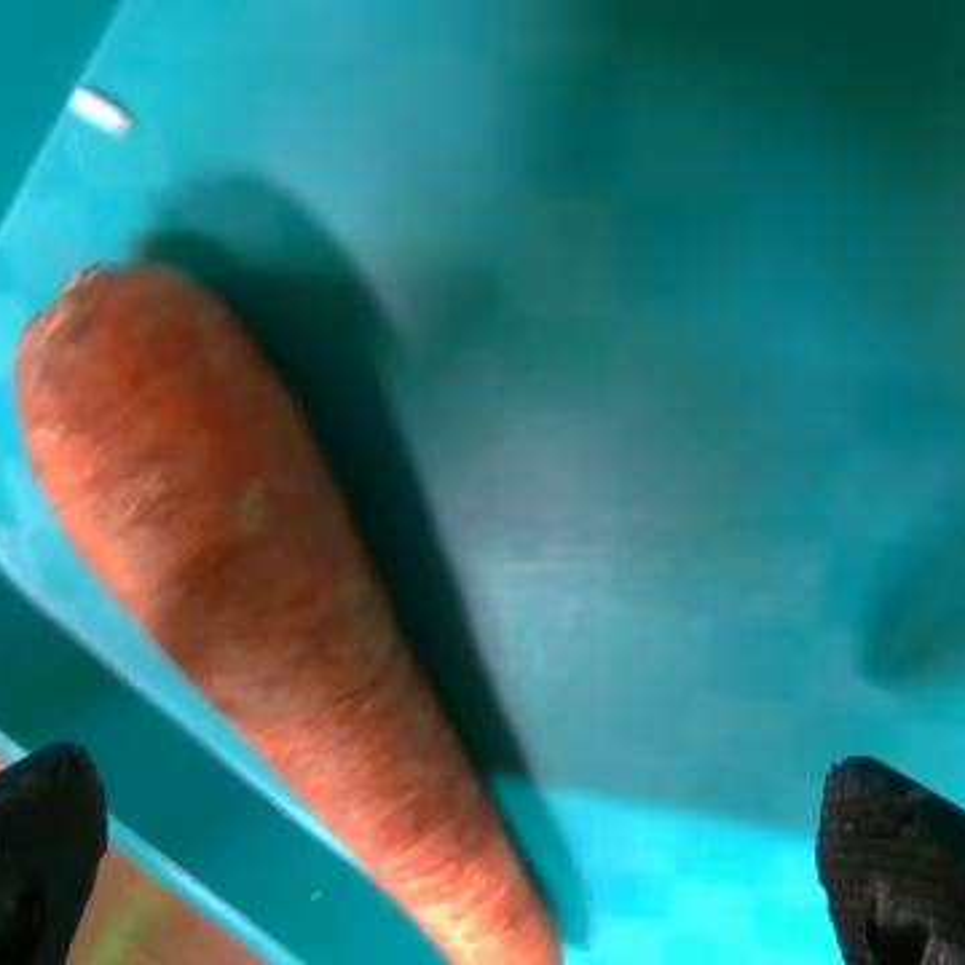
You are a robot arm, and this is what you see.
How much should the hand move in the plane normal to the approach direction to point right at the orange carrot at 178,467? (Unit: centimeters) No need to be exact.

3 cm to the left, 4 cm up.

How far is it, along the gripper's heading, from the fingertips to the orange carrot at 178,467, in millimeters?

Approximately 8 mm.

